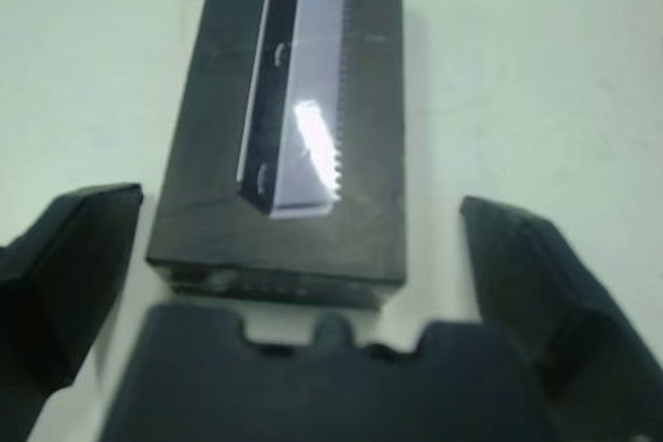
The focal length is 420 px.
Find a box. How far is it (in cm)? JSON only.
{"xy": [282, 207], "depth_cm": 9.3}
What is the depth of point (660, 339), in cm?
10.9
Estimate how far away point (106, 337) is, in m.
0.102
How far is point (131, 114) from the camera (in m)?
0.126
